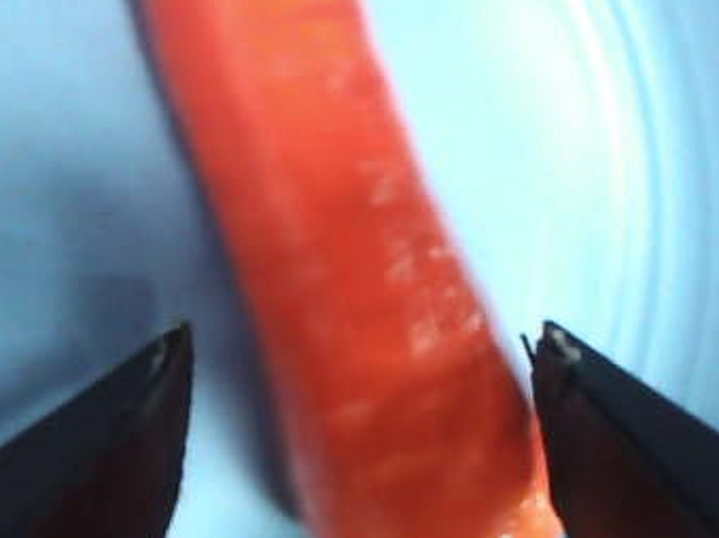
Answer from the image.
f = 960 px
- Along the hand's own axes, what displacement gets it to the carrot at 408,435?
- The fingertips need to go 0.2 inches to the right, 0.4 inches down and 0.2 inches forward.
